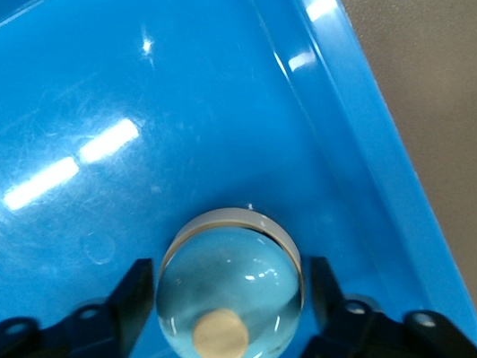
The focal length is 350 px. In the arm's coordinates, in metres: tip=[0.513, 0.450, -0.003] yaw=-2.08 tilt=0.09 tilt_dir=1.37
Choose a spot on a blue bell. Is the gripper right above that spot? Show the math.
Blue bell: at (229, 278)
Spot straight below the gripper: (231, 270)
Error right in the image ~ 0.005 m
Error up in the image ~ 0.018 m, ignoring height (the point only appears below the landing spot because of the viewpoint)
Image right, in the arm's axes = (cos(yaw), sin(yaw)) = (cos(-2.08), sin(-2.08)) = (-0.487, -0.873)
Image up, in the arm's axes = (-sin(yaw), cos(yaw)) = (0.873, -0.487)
Move = error right * image right + error up * image up = 0.005 * (-0.487, -0.873) + 0.018 * (0.873, -0.487) = (0.013, -0.013) m
New position = tip + move = (0.513, 0.450) + (0.013, -0.013) = (0.526, 0.437) m
Length of the move = sqrt(0.013**2 + (-0.013)**2) = 0.018 m
Lined up (within 0.02 m)? 0.018 < 0.02, so yes
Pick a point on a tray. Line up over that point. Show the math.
Tray: at (373, 152)
Spot straight below the gripper: (231, 270)
Error right in the image ~ 0.056 m
Error up in the image ~ 0.061 m
Image right, in the arm's axes = (cos(yaw), sin(yaw)) = (cos(-2.08), sin(-2.08)) = (-0.487, -0.873)
Image up, in the arm's axes = (-sin(yaw), cos(yaw)) = (0.873, -0.487)
Move = error right * image right + error up * image up = 0.056 * (-0.487, -0.873) + 0.061 * (0.873, -0.487) = (0.026, -0.079) m
New position = tip + move = (0.513, 0.450) + (0.026, -0.079) = (0.539, 0.371) m
Length of the move = sqrt(0.026**2 + (-0.079)**2) = 0.083 m
Already lined up (within 0.02 m)? 0.083 >= 0.02, so no
